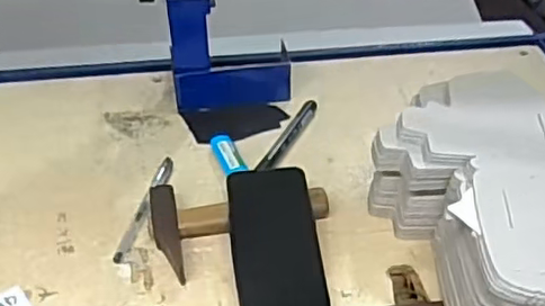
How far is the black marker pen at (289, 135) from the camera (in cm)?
73.2
